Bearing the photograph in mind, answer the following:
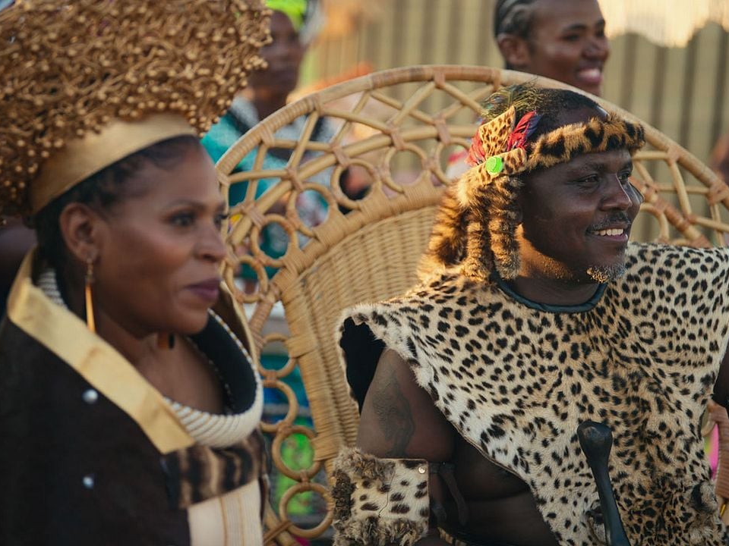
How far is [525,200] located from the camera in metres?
2.73

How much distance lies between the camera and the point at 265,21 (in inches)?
81.3

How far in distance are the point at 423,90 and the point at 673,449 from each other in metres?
1.22

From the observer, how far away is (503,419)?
2.62m

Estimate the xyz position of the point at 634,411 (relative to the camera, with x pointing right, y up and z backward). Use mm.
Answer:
(646, -331, -2721)

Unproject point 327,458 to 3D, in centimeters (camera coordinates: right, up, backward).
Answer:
(-9, -48, -293)

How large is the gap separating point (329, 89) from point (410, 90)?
4.37 m

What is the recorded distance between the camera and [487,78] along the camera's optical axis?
3183 millimetres

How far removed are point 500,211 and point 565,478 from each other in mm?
650

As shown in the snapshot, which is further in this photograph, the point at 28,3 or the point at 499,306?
the point at 499,306

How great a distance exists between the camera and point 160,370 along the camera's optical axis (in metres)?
2.12

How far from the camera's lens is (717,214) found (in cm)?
332

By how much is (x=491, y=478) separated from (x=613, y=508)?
292 millimetres

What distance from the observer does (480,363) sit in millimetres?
2677

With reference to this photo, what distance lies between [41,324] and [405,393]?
95cm

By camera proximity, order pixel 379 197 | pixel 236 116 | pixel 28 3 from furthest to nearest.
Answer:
pixel 236 116 > pixel 379 197 > pixel 28 3

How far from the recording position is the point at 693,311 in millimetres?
2848

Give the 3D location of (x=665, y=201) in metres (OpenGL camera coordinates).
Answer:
(0.89, 0.21, -3.36)

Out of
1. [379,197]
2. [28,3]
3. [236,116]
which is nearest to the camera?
[28,3]

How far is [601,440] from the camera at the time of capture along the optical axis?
2.44 metres

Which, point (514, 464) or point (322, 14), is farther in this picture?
point (322, 14)

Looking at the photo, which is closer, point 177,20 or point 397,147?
point 177,20

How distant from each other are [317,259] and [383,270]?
195 mm
